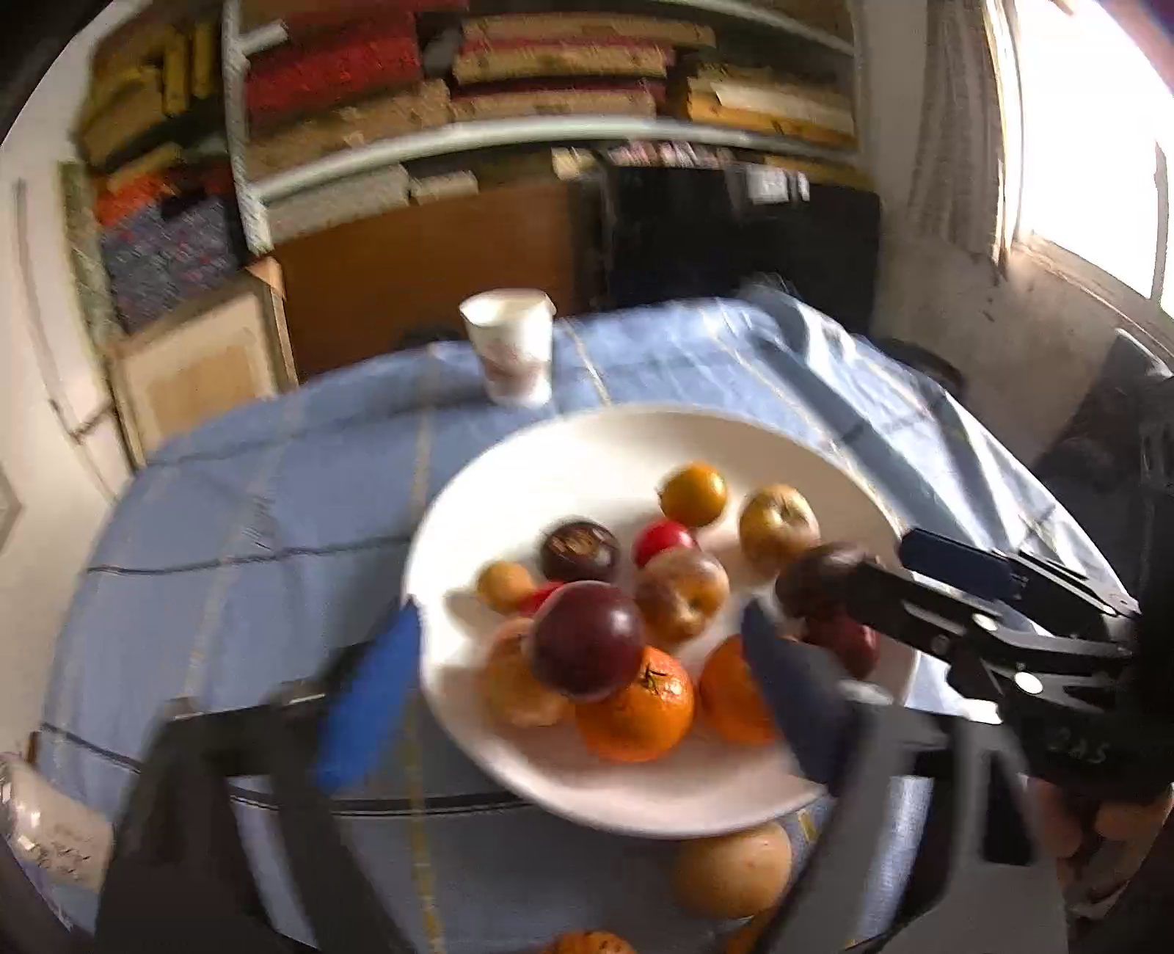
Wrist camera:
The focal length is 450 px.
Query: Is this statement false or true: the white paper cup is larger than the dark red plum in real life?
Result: True.
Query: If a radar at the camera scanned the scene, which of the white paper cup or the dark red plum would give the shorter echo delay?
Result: The dark red plum.
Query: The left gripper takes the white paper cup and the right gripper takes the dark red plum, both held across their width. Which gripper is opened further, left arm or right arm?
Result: Left arm.
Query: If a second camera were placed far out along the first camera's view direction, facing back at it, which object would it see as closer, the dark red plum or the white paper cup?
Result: The white paper cup.
